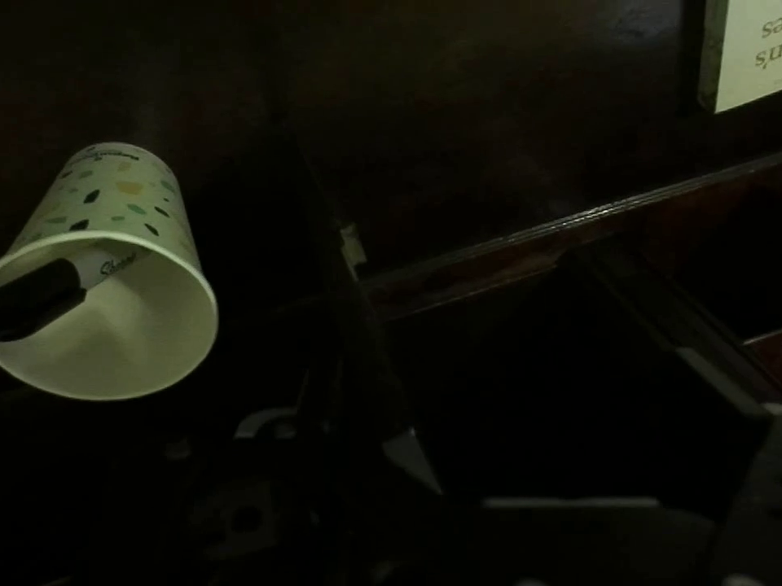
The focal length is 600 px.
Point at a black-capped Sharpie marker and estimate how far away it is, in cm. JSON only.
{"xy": [42, 296], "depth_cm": 22.7}
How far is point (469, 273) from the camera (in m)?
0.420
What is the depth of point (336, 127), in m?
0.330
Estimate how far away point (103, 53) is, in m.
0.277
